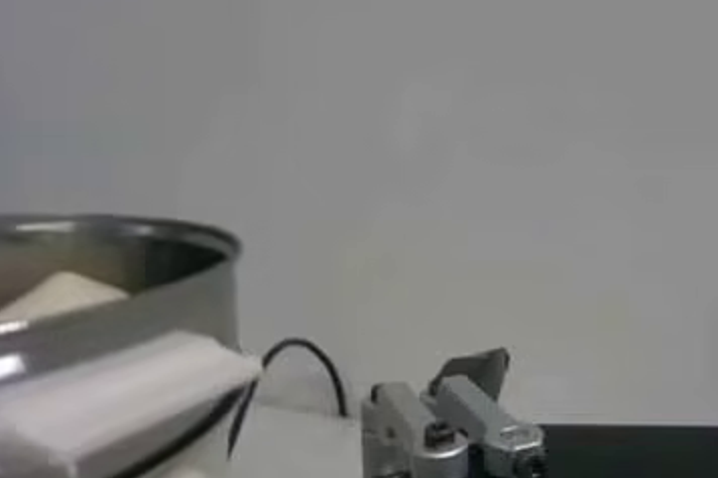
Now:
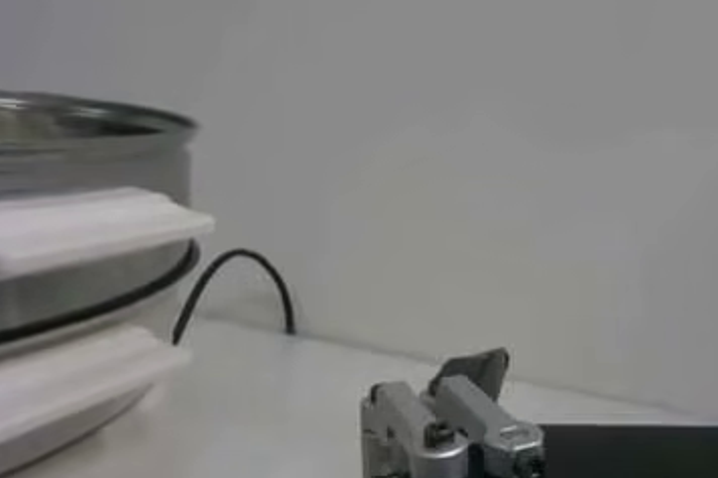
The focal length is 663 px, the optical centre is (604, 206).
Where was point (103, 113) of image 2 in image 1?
[152, 231]
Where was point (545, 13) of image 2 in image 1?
[577, 85]
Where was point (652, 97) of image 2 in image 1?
[692, 164]
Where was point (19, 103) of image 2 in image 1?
[72, 226]
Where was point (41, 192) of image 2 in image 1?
[92, 357]
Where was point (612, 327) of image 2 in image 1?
[666, 399]
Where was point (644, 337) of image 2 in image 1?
[700, 409]
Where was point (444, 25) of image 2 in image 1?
[477, 103]
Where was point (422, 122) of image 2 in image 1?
[461, 200]
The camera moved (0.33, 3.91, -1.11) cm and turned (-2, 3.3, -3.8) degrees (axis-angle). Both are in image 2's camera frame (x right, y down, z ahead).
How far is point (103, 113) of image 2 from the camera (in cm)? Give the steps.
Match in image 1: (152, 231)
Lens distortion: small
With the camera's turn undone = (152, 231) rotated by (2, -3.3, 3.8) degrees = (94, 176)
Shift in y = 176 - 113 = 63 px
Pixels from centre = 176 - 206 = -30 px
Depth = (focal length × move down - pixels from centre × move ahead) / shift = (663 × 3.91 - (-30) × (-1.11)) / 63 = (2592.33 - 33.3) / 63 = 2559.03 / 63 = 40.6 cm
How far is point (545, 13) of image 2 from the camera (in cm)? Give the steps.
Match in image 1: (577, 85)
Lens distortion: small
With the camera's turn undone = (577, 85) rotated by (2, -3.3, 3.8) degrees = (547, 58)
Shift in y = 58 - 13 = 45 px
Pixels from centre = 58 - 206 = -148 px
Depth = (focal length × move down - pixels from centre × move ahead) / shift = (663 × 3.91 - (-148) × (-1.11)) / 45 = (2592.33 - 164.28) / 45 = 2428.05 / 45 = 54.0 cm
